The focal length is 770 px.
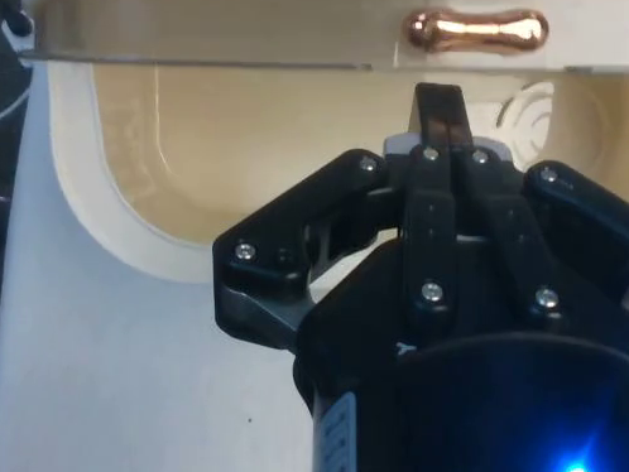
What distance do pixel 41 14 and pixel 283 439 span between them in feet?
1.17

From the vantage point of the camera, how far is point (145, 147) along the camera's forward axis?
19.39 inches

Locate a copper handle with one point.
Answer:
(479, 30)

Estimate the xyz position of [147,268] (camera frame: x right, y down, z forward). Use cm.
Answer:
(-8.2, 1.6, 37.6)

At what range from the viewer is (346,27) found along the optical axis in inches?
9.74

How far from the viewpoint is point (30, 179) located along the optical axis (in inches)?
20.46

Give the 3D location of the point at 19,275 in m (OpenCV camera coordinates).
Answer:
(-0.200, 0.027, 0.527)

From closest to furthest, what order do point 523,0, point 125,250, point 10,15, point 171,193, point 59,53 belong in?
1. point 523,0
2. point 59,53
3. point 125,250
4. point 171,193
5. point 10,15

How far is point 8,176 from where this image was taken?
4.327 ft

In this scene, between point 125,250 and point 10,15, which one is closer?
point 125,250

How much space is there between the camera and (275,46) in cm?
25.2

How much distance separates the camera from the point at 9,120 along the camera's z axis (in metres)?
1.30

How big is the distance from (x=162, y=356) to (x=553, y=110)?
0.31m

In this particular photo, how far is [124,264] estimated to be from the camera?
20.54 inches

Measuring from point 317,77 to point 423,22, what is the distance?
0.866ft

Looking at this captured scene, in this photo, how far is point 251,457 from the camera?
1.764 feet

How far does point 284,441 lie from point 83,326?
0.522 feet

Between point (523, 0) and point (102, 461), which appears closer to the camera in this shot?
point (523, 0)
